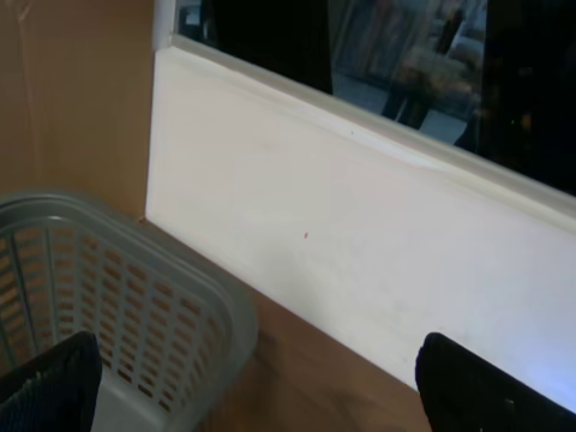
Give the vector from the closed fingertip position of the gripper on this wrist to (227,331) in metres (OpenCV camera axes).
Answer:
(-0.045, 0.069, 0.248)

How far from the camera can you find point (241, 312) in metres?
0.344

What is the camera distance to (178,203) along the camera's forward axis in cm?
76.7

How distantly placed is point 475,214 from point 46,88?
0.579 meters

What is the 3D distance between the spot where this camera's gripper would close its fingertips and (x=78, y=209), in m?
0.368

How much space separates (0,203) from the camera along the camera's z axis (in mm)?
360

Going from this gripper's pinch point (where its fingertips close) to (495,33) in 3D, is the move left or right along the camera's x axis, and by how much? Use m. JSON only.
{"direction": "right", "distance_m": 0.239}

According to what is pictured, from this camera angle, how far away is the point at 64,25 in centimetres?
46.9

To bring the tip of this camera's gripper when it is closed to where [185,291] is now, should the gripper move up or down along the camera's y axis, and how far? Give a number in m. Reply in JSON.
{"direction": "down", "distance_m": 0.039}

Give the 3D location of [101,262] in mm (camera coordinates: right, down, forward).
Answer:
(-203, 50, 408)

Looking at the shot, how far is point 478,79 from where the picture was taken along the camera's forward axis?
0.478 meters

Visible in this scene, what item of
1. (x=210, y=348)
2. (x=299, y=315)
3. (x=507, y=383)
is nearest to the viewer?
(x=507, y=383)

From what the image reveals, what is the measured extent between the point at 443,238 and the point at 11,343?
562 millimetres

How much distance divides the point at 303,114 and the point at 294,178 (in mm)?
101

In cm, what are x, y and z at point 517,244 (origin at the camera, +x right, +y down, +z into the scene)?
(28.3, 3.5, 50.4)

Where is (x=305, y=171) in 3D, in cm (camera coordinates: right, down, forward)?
(2.5, -6.9, 60.3)

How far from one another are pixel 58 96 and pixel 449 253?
1.885 feet

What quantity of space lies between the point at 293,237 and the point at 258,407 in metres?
0.269

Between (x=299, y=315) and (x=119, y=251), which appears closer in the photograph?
(x=119, y=251)

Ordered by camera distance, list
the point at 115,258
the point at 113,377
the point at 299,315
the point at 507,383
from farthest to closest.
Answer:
the point at 299,315 > the point at 113,377 > the point at 115,258 > the point at 507,383

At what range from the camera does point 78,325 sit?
1.567 feet

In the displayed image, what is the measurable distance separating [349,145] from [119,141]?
386mm

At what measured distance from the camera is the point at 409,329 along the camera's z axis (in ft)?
2.056

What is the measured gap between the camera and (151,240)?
1.247 ft

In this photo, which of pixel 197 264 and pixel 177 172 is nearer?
pixel 197 264

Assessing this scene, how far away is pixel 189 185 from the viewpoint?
28.81 inches
